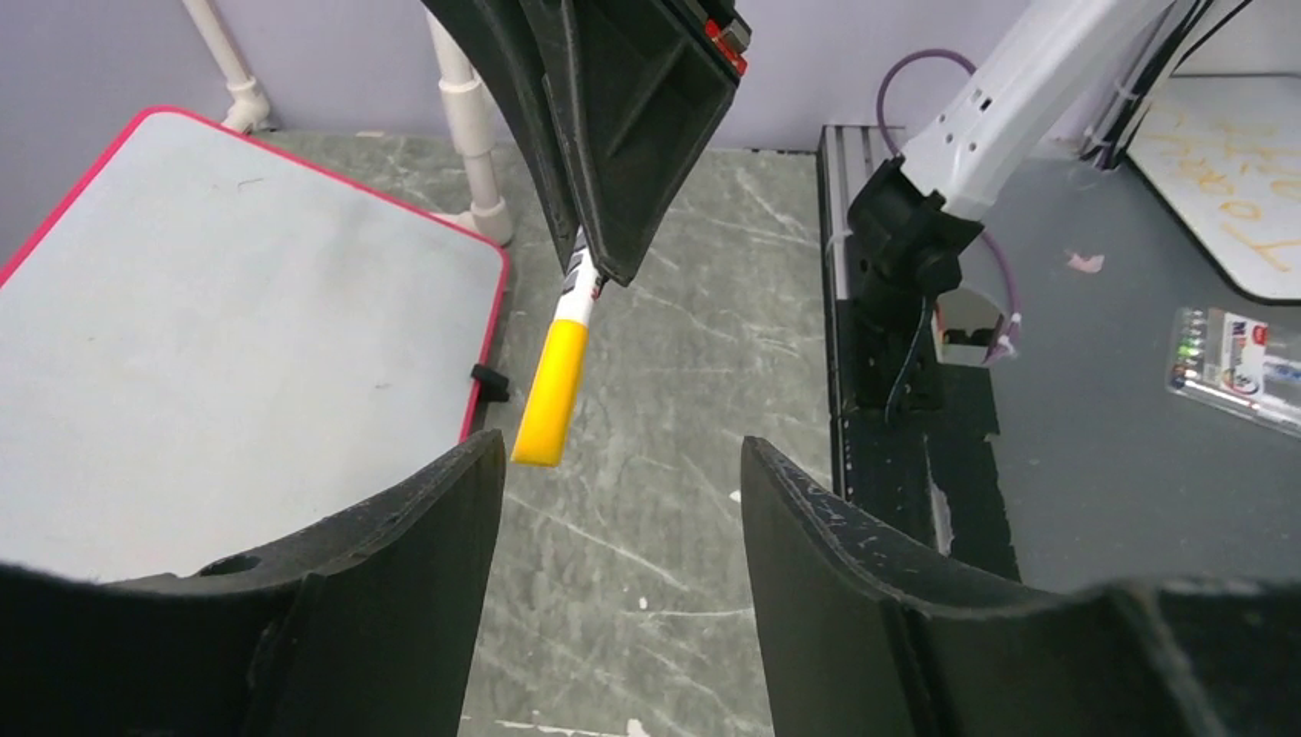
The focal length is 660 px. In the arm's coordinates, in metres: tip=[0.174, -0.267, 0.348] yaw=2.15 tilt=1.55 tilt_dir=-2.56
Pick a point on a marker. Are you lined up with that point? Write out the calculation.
Marker: pixel (553, 395)
Going straight down, the gripper lands at: (667, 730)
Error right in the image ~ -0.020 m
Error up in the image ~ 0.021 m
Image right, in the arm's axes = (cos(yaw), sin(yaw)) = (cos(2.15), sin(2.15)) = (-0.547, 0.837)
Image up, in the arm's axes = (-sin(yaw), cos(yaw)) = (-0.837, -0.547)
Move = error right * image right + error up * image up = -0.020 * (-0.547, 0.837) + 0.021 * (-0.837, -0.547) = (-0.007, -0.028) m
Goal = tip + move = (0.174, -0.267) + (-0.007, -0.028) = (0.167, -0.295) m
Distance to move = sqrt((-0.007)**2 + (-0.028)**2) = 0.029 m
Lined up (within 0.02 m)? 0.029 >= 0.02, so no
